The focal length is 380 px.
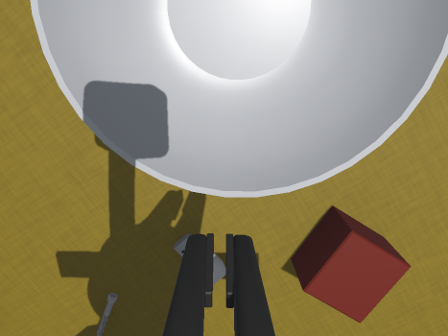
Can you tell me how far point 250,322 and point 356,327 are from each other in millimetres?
196

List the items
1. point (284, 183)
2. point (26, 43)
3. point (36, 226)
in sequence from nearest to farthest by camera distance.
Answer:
point (284, 183), point (26, 43), point (36, 226)

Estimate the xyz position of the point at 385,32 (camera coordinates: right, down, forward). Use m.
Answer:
(0.077, -0.065, 0.183)

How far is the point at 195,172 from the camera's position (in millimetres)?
184

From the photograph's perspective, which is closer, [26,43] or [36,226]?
[26,43]

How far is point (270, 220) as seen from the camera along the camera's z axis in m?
0.237

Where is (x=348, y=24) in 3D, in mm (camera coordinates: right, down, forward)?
(63, -73, 194)

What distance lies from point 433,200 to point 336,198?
0.058 m

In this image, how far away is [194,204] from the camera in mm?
232

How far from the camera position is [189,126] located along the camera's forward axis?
0.199 m

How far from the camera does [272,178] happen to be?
0.601ft

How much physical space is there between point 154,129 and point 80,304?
0.142 metres

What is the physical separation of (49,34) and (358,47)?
145 mm

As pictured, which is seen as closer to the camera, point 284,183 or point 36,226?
point 284,183

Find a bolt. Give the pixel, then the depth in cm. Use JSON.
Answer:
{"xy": [106, 313], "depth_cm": 24.8}

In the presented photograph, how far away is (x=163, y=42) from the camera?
0.199 m

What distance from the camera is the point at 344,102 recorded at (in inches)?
7.58

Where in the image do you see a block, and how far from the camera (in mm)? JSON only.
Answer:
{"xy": [347, 265], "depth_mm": 207}

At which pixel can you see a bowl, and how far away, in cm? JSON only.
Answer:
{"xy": [244, 79], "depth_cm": 20.7}

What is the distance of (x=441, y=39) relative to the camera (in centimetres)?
16.2
